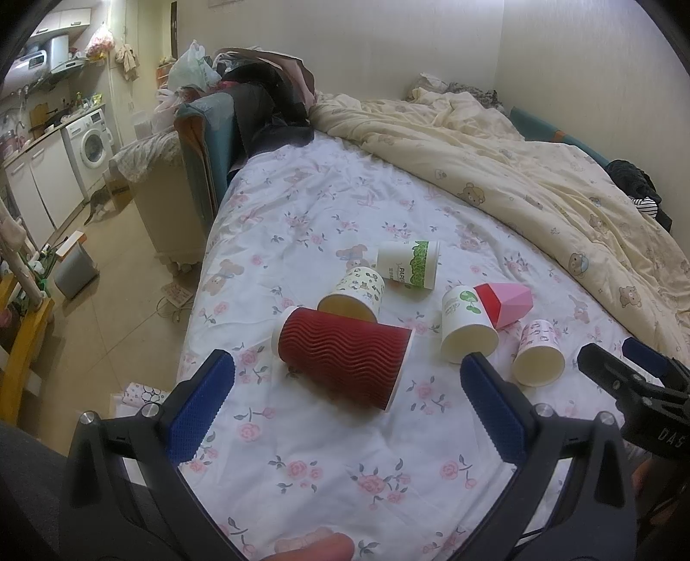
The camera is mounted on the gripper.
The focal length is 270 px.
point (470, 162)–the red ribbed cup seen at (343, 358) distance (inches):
23
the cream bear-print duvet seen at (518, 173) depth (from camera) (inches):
23
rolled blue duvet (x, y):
no rolled blue duvet in this image
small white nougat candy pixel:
small white nougat candy not visible
